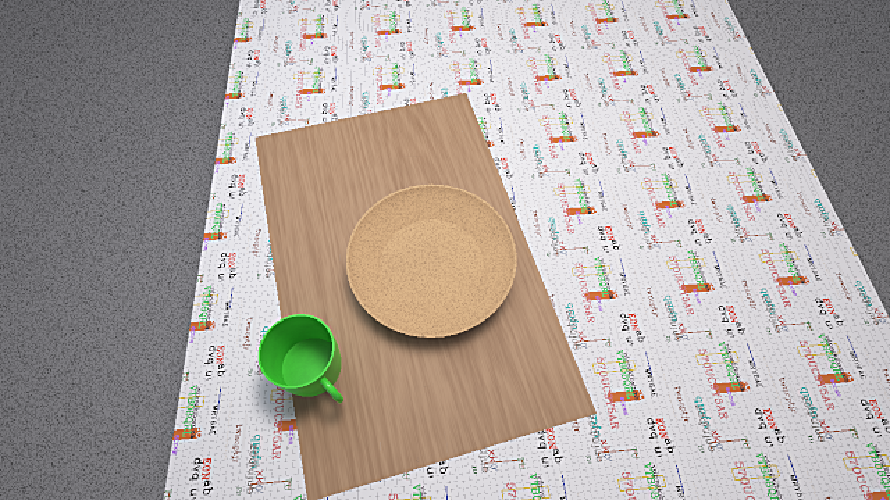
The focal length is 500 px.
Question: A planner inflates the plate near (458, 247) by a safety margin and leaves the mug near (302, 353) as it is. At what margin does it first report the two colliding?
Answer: 2.3 inches

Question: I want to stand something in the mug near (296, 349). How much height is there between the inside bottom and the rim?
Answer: 3.3 inches

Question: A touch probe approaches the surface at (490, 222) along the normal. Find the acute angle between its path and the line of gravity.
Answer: 37 degrees

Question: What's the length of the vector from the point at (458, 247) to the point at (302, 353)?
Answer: 11.4 inches

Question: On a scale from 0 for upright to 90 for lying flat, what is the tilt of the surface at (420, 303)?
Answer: 89 degrees

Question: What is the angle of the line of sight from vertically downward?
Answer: 27 degrees

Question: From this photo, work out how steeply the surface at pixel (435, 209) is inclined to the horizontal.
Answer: 31 degrees

